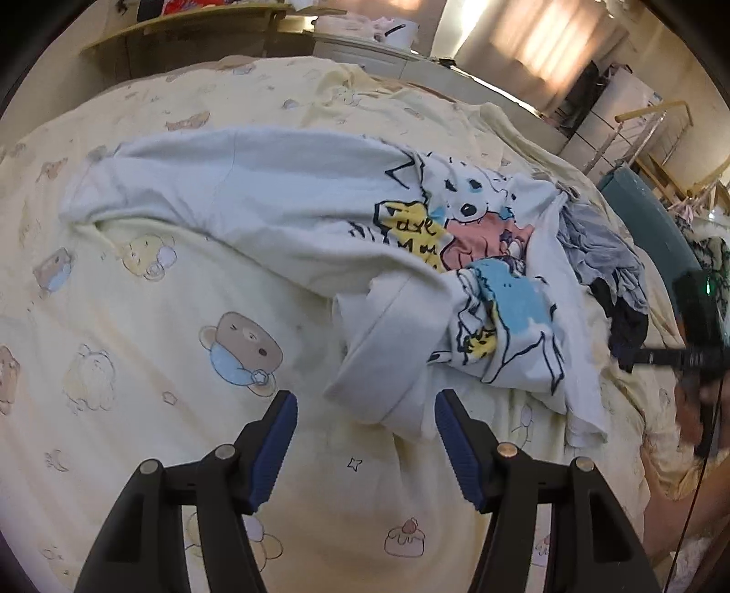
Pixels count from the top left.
1. How far does the camera sit from the surface at (342, 316), in inches? Format: JSON
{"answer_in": 5.9}
2. distance from camera to the surface at (378, 333), in inches? Format: JSON
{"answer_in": 5.4}
3. Can you tell how far the surface at (293, 270) is from the camera, in inches? Format: JSON
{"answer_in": 7.0}
